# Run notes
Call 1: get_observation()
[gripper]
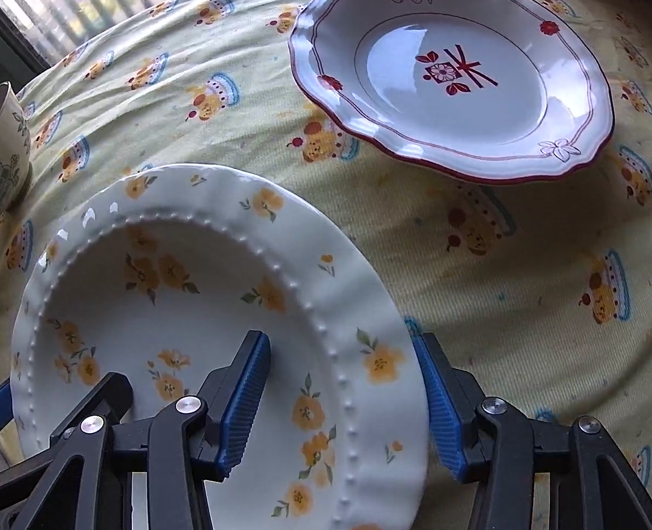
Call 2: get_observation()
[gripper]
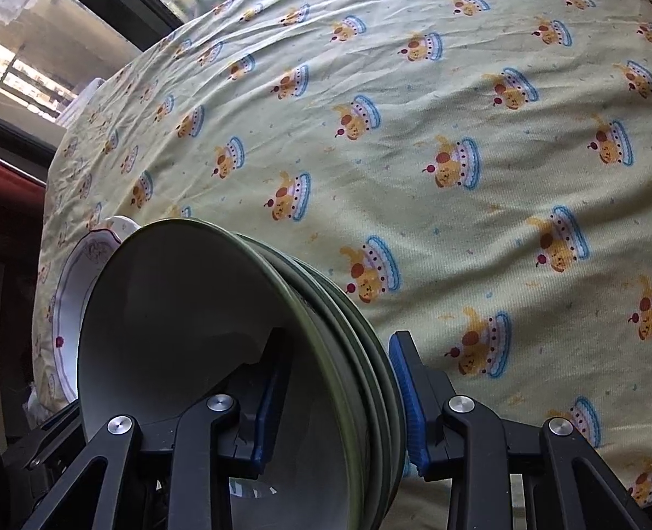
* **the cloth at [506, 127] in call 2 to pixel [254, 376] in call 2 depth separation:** 9.4 centimetres
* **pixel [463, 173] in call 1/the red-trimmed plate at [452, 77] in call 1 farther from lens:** the red-trimmed plate at [452, 77] in call 1
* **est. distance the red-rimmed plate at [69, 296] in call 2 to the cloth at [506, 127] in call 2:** 41.6 centimetres
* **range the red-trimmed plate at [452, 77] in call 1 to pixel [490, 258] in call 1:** 10.3 centimetres
